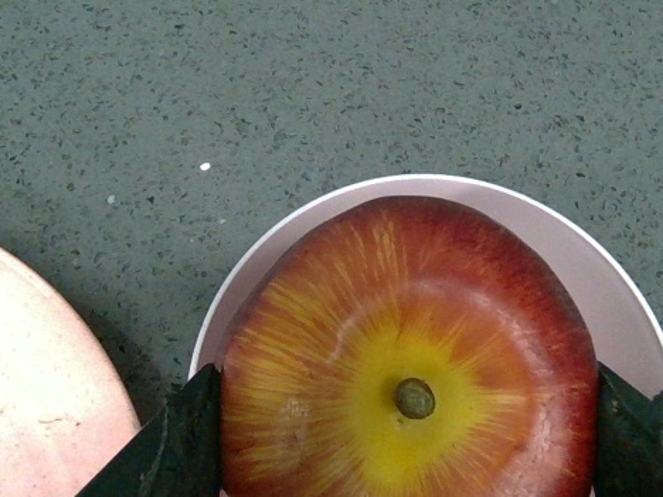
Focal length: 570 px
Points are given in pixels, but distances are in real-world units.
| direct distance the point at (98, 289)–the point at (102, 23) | 117 millimetres. |
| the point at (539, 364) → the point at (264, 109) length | 161 millimetres. |
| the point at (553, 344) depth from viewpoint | 88 millimetres. |
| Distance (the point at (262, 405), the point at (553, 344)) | 47 millimetres. |
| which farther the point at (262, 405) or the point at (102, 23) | The point at (102, 23). |
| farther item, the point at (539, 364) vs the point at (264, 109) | The point at (264, 109). |
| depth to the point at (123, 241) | 193 millimetres. |
